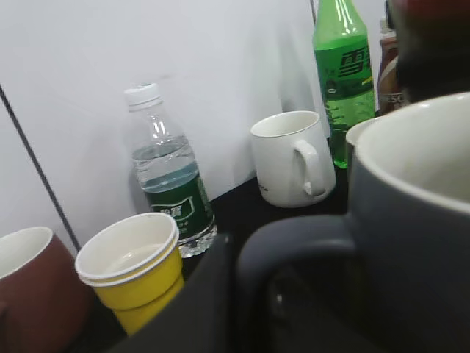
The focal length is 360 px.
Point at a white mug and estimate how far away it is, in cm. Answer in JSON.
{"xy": [291, 158], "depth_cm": 37.0}
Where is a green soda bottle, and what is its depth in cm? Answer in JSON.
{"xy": [342, 70], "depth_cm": 39.2}
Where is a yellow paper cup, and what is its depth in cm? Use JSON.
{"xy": [136, 268], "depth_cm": 21.9}
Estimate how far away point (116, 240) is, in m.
0.275
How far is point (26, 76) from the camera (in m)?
0.331
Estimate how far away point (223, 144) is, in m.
0.453
